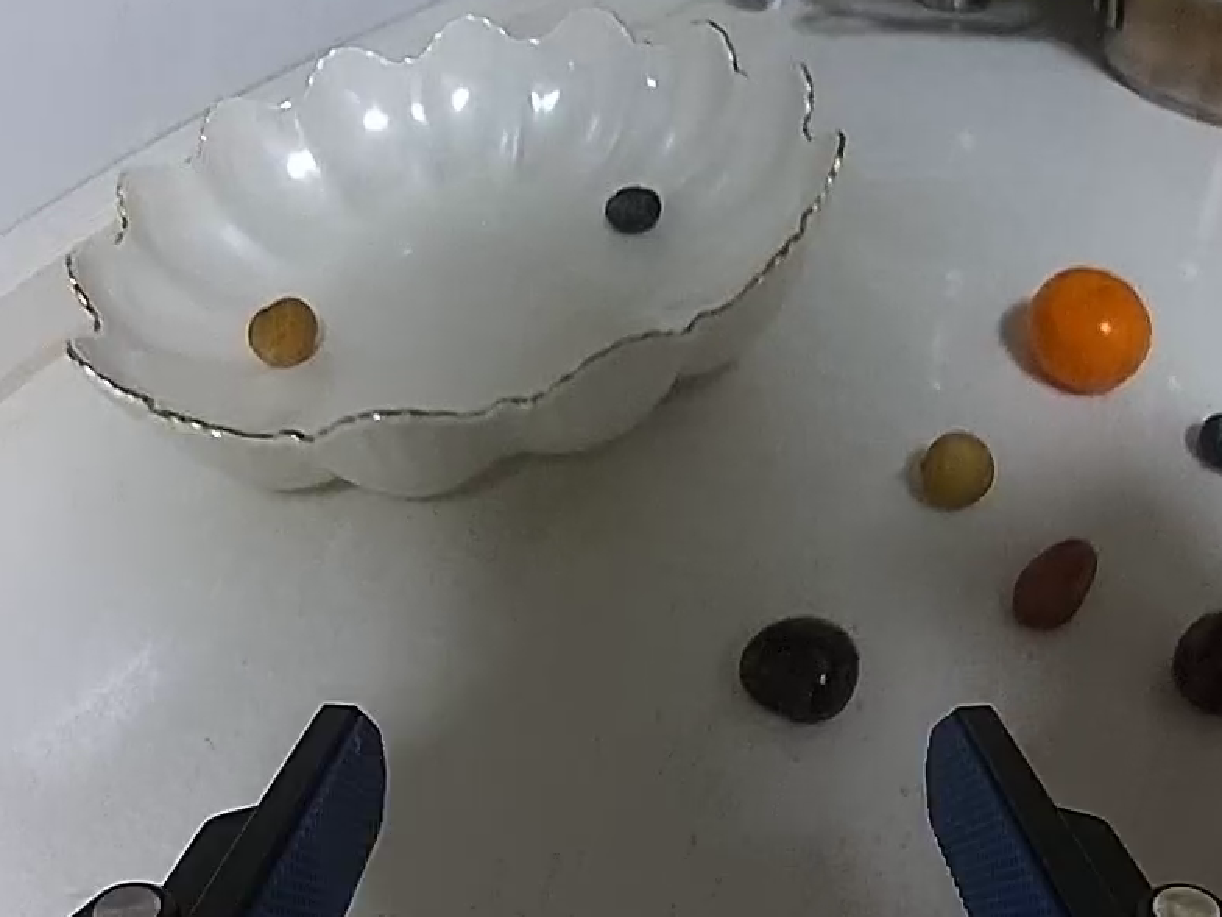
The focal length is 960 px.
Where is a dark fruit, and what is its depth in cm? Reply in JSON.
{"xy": [800, 668], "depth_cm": 22.5}
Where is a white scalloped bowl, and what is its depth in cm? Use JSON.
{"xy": [427, 197], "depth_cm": 41.4}
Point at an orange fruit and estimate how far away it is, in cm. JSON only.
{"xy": [1085, 317], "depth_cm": 29.1}
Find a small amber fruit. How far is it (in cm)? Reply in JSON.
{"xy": [279, 331], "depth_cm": 32.9}
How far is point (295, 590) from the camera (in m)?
0.280
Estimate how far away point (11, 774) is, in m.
0.236
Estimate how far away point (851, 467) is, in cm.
29.4
